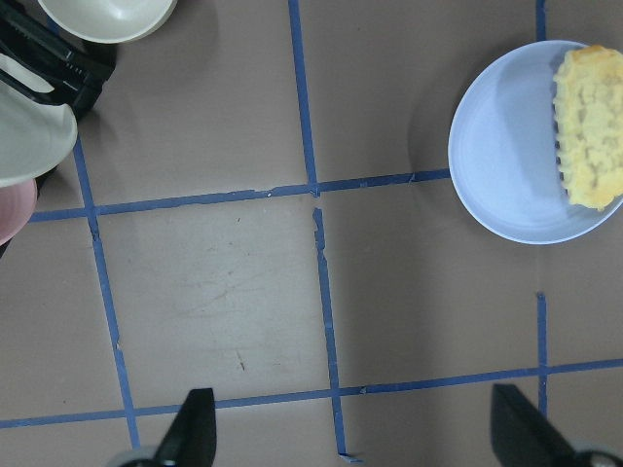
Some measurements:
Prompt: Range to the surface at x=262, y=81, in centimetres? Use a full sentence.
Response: The range from the camera to the surface at x=262, y=81 is 46.0cm.

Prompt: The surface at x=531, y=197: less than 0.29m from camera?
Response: no

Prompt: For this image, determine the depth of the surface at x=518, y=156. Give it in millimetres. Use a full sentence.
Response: In this image, the depth of the surface at x=518, y=156 is roughly 473mm.

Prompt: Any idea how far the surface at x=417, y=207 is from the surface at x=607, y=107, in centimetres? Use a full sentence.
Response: In the real scene, the surface at x=417, y=207 and the surface at x=607, y=107 are separated by 20.0cm, point to point.

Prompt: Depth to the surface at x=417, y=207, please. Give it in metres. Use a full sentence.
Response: The camera sees the surface at x=417, y=207 at a depth of 0.487m.

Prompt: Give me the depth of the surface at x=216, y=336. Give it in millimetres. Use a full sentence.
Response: Relative to the camera, the surface at x=216, y=336 sits at a depth of 514mm.

